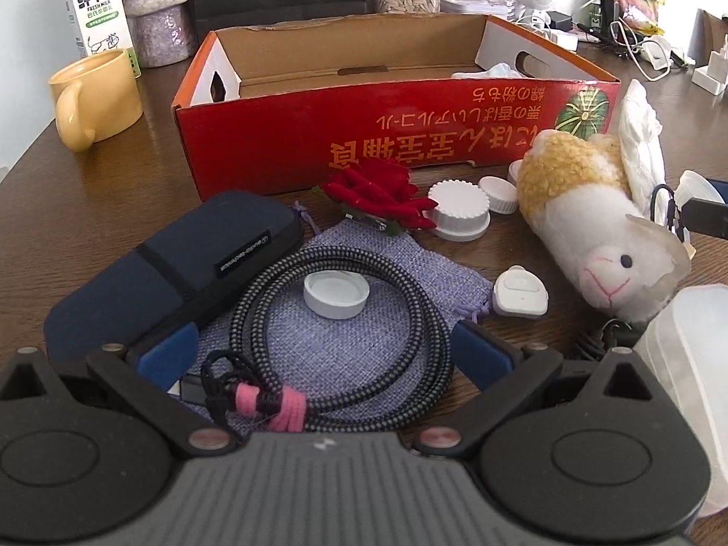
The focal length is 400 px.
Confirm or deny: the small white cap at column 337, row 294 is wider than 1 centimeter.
yes

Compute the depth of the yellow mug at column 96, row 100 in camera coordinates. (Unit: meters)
0.327

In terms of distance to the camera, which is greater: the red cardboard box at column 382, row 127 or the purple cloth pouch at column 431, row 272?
red cardboard box

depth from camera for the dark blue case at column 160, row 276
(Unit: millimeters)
162

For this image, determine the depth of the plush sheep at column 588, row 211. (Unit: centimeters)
15.7

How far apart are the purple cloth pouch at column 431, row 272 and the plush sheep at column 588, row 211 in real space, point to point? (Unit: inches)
3.3

